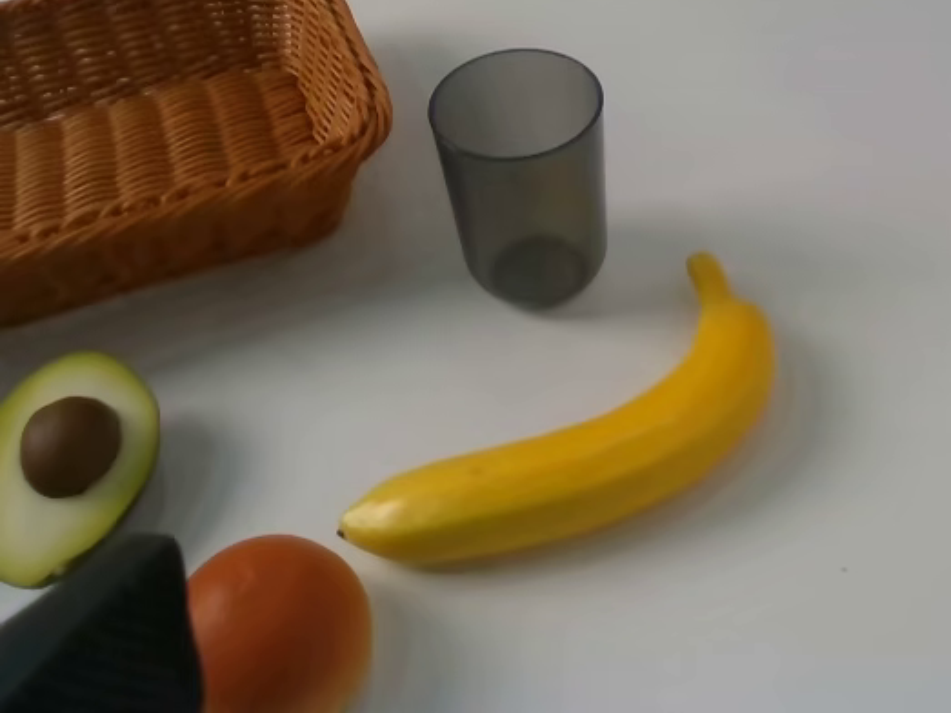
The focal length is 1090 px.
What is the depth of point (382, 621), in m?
0.396
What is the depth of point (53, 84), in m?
0.569
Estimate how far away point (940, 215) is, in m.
0.513
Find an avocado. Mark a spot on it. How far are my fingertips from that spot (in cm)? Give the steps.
Where the fingertips would meet: at (621, 565), depth ≈ 12.0 cm
Avocado: at (68, 459), depth ≈ 40.2 cm
Ahead = object depth - fingertip depth = 40.2 - 12.0 = 28.2 cm
Right of the fingertips ≈ -19.0 cm
Down from the fingertips ≈ 3.3 cm
Straight-line distance = √(ahead² + right² + down²) = √(28.2² + (-19.0)² + 3.3²) = 34.2 cm
